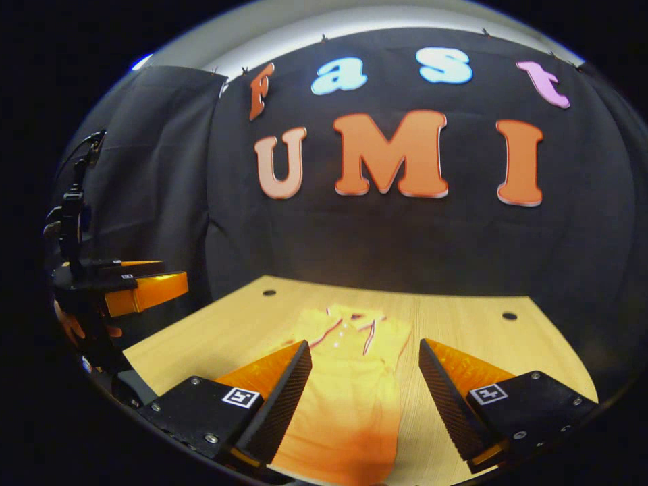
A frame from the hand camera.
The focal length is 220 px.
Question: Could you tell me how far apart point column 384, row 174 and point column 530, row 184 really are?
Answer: 481 mm.

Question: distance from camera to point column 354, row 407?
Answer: 251 mm.

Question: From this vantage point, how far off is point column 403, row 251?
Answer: 675 mm.

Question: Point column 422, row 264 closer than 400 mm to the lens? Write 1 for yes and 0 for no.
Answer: 0

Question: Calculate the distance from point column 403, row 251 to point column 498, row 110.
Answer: 649 mm.

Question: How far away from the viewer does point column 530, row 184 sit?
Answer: 399 mm.

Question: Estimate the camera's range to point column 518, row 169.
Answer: 408 mm.

